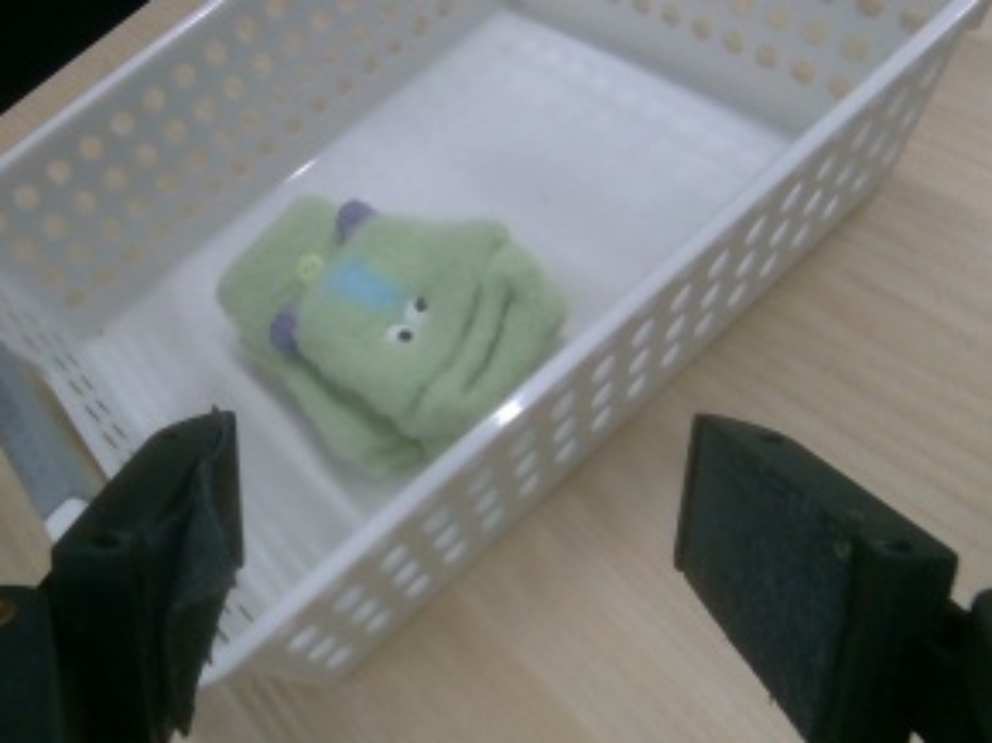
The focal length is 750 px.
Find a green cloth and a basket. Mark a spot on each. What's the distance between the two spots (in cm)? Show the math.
Green cloth: at (395, 313), depth ≈ 23.6 cm
Basket: at (672, 131), depth ≈ 29.4 cm
Difference in the image plane ≈ 13.6 cm
Depth difference = 29.4 − 23.6 = 5.8 cm
Distance = √(difference in the image plane² + depth difference²) = √(13.6² + 5.8²) = 14.8 cm
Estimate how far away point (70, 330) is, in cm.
31.9
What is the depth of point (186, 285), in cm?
32.6
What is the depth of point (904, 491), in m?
0.214
